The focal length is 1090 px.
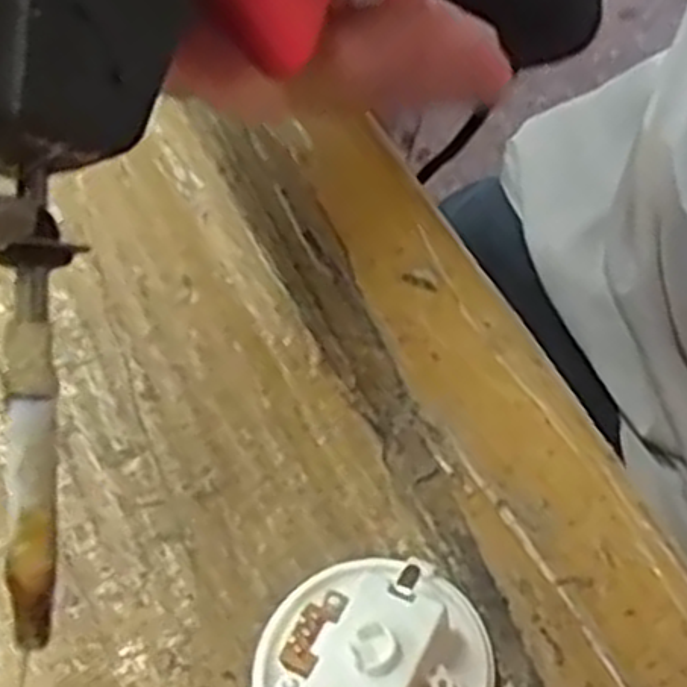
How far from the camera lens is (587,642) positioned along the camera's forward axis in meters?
0.181

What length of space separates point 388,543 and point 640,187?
0.237 meters

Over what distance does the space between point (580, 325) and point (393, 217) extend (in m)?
0.176

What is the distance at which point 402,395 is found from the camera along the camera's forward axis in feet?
0.694

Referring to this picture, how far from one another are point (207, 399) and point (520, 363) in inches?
2.46

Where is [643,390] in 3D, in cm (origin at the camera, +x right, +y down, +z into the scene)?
(10.2, 1.6, 36.7)

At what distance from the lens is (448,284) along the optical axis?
0.737 ft

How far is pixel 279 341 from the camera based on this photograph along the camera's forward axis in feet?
0.729

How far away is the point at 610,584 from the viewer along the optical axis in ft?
0.611

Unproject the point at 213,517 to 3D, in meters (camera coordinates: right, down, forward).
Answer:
(-0.024, 0.032, 0.201)

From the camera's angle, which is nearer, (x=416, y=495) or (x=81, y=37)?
(x=81, y=37)

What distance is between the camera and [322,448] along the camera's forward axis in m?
0.207

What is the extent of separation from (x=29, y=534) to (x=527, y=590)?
8.9cm

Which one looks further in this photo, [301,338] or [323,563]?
[301,338]

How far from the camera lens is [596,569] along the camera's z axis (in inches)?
7.40

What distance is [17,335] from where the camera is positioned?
139 mm

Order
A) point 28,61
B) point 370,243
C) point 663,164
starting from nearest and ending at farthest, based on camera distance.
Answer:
point 28,61 < point 370,243 < point 663,164

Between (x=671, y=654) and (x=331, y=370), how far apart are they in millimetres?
83

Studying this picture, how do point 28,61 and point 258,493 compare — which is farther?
point 258,493

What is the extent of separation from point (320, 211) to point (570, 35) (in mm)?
63

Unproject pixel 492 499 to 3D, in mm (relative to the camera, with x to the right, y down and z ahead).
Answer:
(27, 28, 197)

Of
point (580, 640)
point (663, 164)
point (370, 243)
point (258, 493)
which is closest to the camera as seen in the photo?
point (580, 640)

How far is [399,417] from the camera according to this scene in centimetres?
20.9
